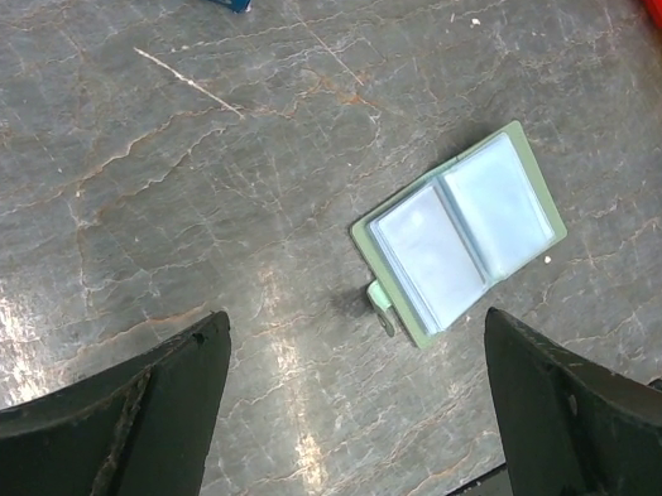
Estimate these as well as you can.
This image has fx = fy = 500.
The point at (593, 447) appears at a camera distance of 7.6 centimeters.
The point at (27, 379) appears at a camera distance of 25.7 centimeters.
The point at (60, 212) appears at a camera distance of 26.6 centimeters.
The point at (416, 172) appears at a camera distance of 35.9 centimeters.
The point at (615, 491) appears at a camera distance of 6.9 centimeters.
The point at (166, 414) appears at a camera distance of 10.1 centimeters.
